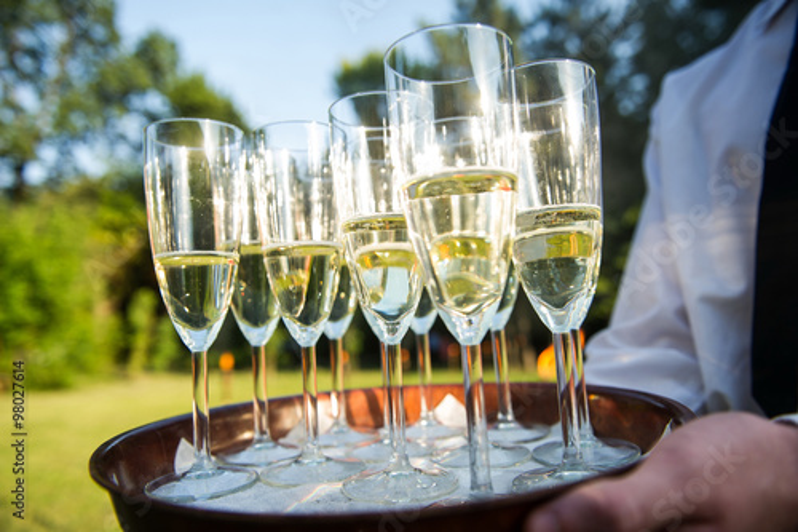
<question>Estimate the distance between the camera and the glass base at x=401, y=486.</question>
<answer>About 390 mm</answer>
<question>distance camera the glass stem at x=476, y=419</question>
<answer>About 361 mm</answer>
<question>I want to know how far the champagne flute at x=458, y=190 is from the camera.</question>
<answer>About 370 mm</answer>
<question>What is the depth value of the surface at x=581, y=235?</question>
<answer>About 415 mm</answer>
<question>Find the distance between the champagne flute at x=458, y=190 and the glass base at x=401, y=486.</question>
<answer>About 152 mm</answer>
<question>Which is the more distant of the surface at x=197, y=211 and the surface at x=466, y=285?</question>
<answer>The surface at x=197, y=211</answer>
